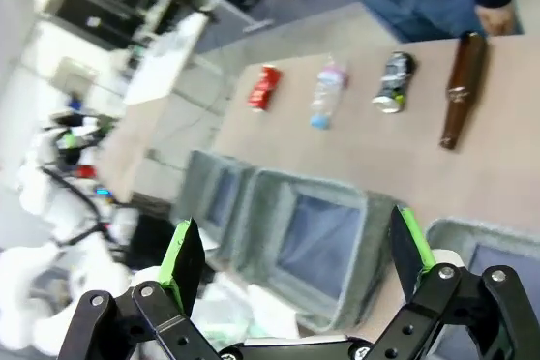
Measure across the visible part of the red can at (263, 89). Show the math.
Actual size ≈ 13.3 cm
Edges: (254, 110), (274, 67)
Size in pixels = √((274 - 254)² + (110 - 67)²) = 47 px
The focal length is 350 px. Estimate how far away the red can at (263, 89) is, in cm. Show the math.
Distance = focal length × actual size / size in pixels = 350 × 13.3 / 47 = 99.0 cm
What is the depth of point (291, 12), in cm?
299.8
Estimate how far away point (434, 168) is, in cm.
52.2
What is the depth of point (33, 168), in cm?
66.7
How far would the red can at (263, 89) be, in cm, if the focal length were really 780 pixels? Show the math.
Distance = focal length × actual size / size in pixels = 780 × 13.3 / 47 = 220.7 cm
